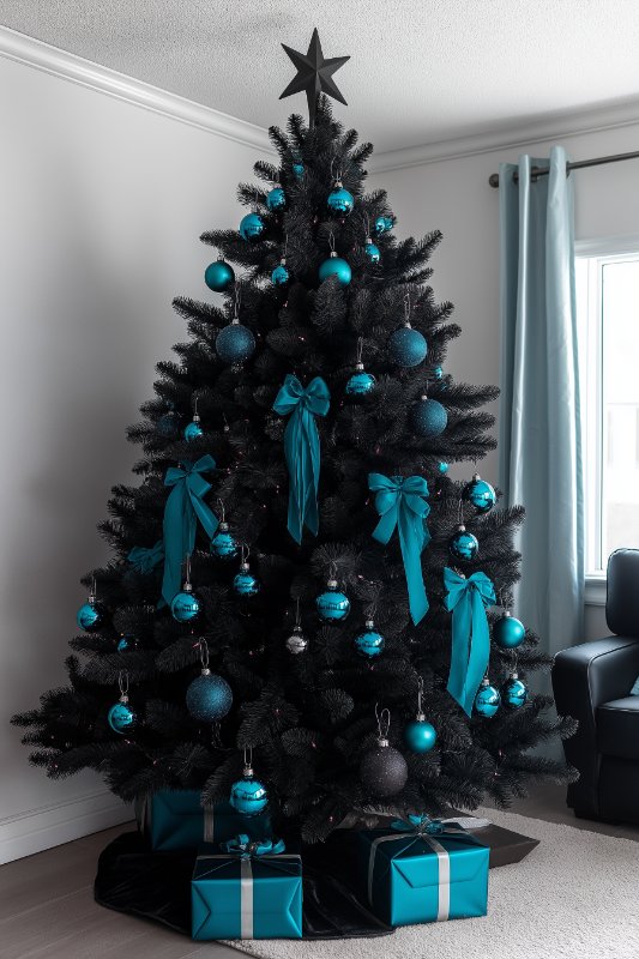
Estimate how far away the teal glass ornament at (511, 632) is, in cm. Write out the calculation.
Endpoints: (507, 611), (507, 649)
Actual size ≈ 10.4 cm
Size in the image = 649 − 611 = 38 px
Focal length ≈ 1020 px
Depth = focal length × actual size / size in the image = 1020 × 10.4 / 38 = 279.2 cm
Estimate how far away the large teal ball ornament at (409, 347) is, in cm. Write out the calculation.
Endpoints: (409, 326), (409, 368)
Actual size ≈ 11.1 cm
Size in the image = 368 − 326 = 42 px
Depth = focal length × actual size / size in the image = 1020 × 11.1 / 42 = 269.6 cm
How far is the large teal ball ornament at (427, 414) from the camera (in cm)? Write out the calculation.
Endpoints: (425, 395), (425, 437)
Actual size ≈ 10.8 cm
Size in the image = 437 − 395 = 42 px
Depth = focal length × actual size / size in the image = 1020 × 10.8 / 42 = 262.3 cm
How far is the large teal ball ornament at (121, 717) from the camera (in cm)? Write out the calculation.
Endpoints: (121, 700), (121, 734)
Actual size ≈ 9.0 cm
Size in the image = 734 − 700 = 34 px
Depth = focal length × actual size / size in the image = 1020 × 9.0 / 34 = 270.0 cm
